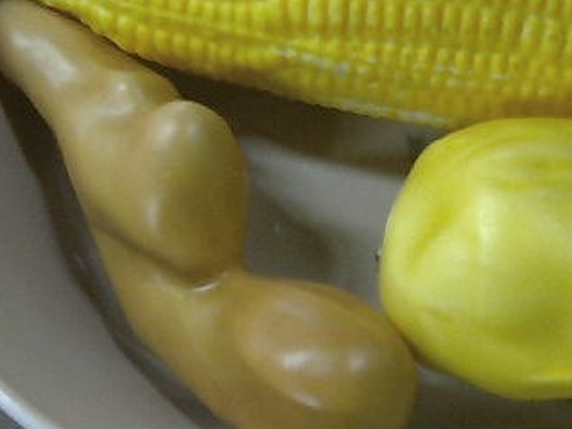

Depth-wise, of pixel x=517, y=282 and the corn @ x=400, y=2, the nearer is pixel x=517, y=282.
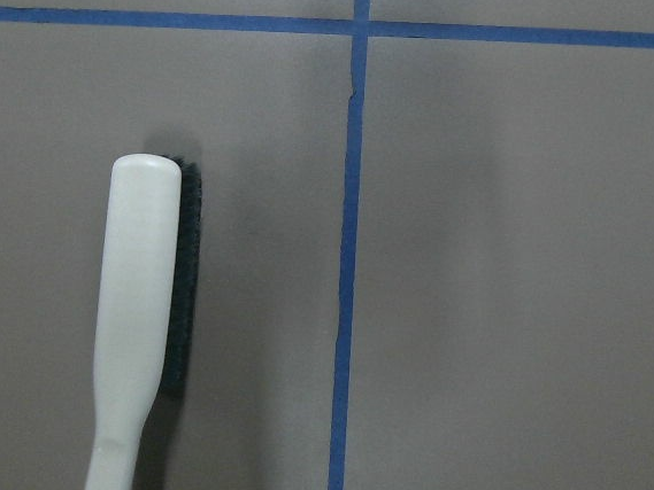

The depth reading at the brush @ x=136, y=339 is 302 millimetres.
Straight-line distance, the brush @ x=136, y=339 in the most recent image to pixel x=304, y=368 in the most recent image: 109 millimetres.
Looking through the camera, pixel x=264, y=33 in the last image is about 350 millimetres away.
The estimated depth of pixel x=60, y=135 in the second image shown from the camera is 355 millimetres.
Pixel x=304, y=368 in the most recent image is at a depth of 351 millimetres.
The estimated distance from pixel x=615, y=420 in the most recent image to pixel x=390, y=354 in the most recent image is 153 millimetres.
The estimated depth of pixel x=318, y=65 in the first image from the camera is 178 millimetres.
